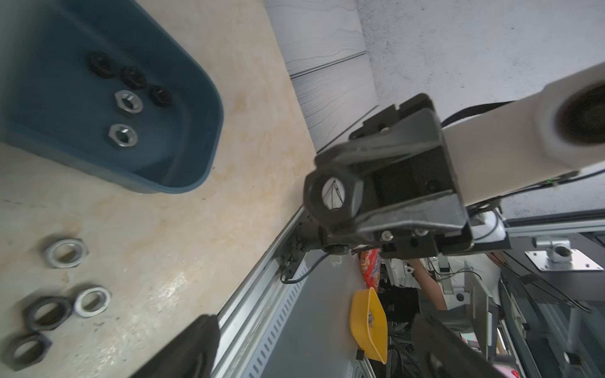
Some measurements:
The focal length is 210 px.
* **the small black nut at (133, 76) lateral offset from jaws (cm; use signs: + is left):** 20.4
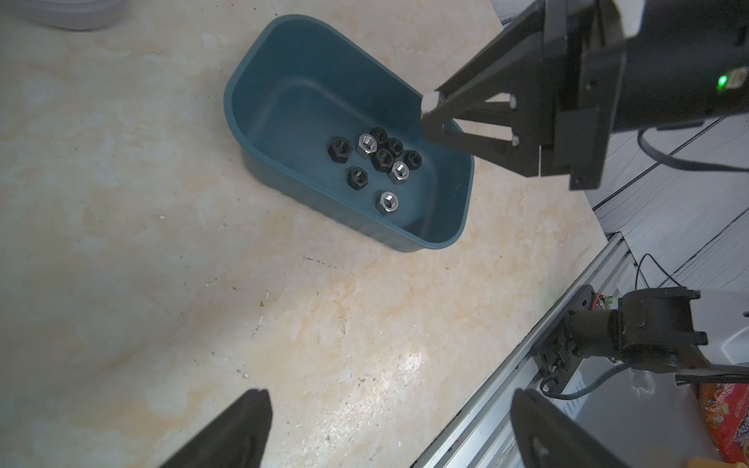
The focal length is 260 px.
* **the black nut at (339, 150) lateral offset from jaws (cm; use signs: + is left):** 4.9
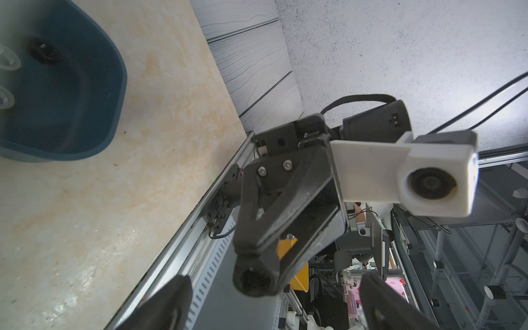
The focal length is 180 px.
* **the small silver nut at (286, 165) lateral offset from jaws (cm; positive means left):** -1.1
